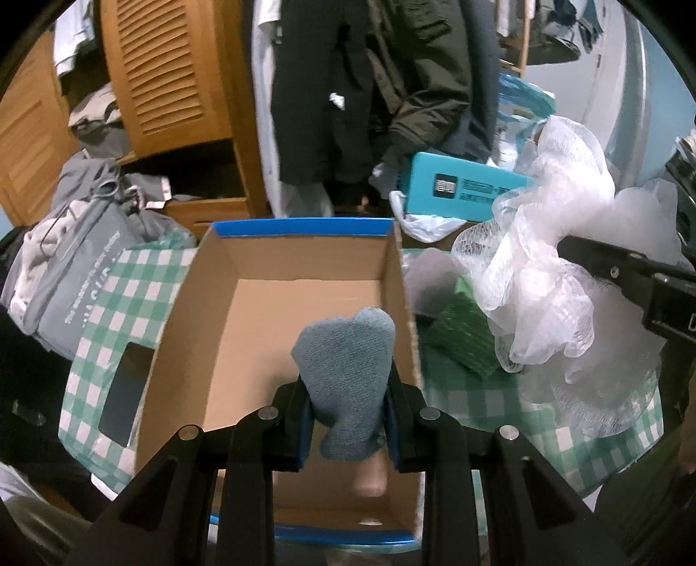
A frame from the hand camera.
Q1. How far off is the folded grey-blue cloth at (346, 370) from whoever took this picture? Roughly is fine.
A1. 9 centimeters

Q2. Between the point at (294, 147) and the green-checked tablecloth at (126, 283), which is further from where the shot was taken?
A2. the point at (294, 147)

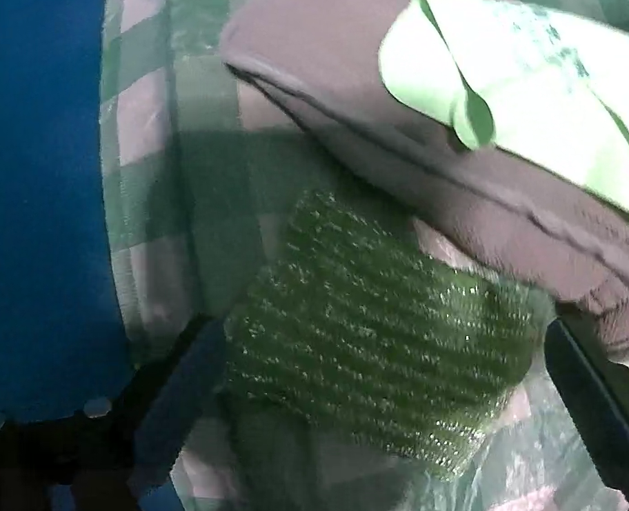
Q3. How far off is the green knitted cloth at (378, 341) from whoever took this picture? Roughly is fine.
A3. 15 centimeters

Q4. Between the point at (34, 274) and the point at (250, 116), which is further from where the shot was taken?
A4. the point at (250, 116)

